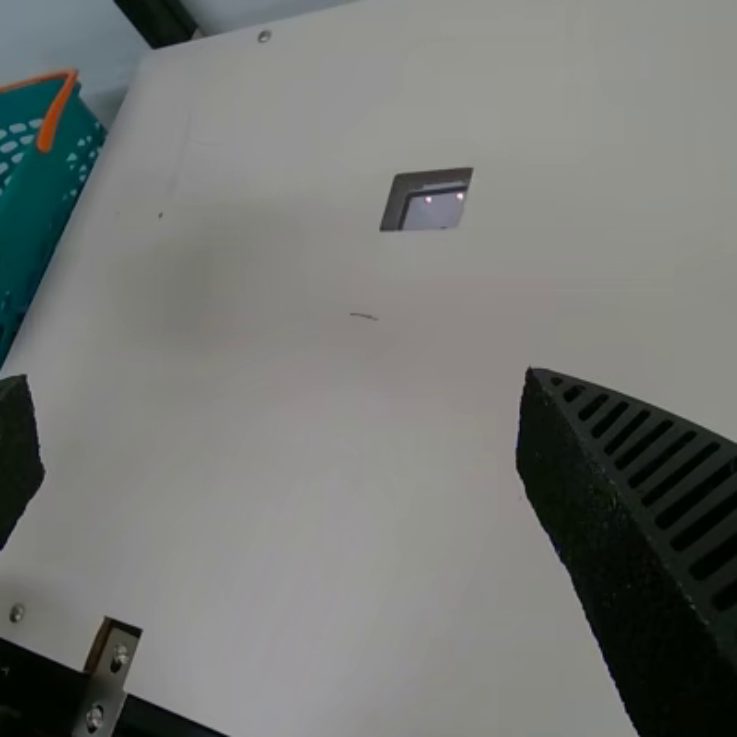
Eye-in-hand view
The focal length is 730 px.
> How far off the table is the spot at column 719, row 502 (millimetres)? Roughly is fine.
311 millimetres.
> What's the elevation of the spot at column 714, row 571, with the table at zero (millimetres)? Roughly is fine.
314 millimetres.
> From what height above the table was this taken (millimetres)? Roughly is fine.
398 millimetres.
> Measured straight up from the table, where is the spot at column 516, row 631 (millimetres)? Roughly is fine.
0 millimetres.
